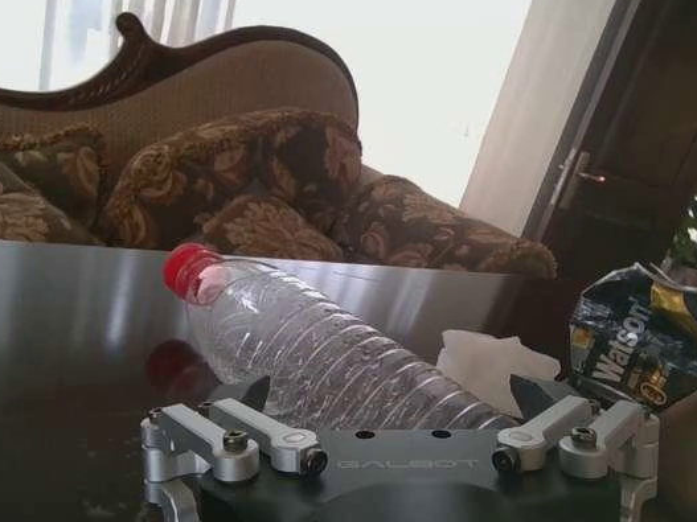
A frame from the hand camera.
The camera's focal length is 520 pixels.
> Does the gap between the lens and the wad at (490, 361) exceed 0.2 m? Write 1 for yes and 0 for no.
1
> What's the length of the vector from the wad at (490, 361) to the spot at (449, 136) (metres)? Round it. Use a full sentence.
The segment joining the wad at (490, 361) and the spot at (449, 136) has a length of 2.7 m.
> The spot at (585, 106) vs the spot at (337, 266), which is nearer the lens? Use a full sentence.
Comparing the spot at (585, 106) and the spot at (337, 266), the smaller distance from the camera belongs to the spot at (337, 266).
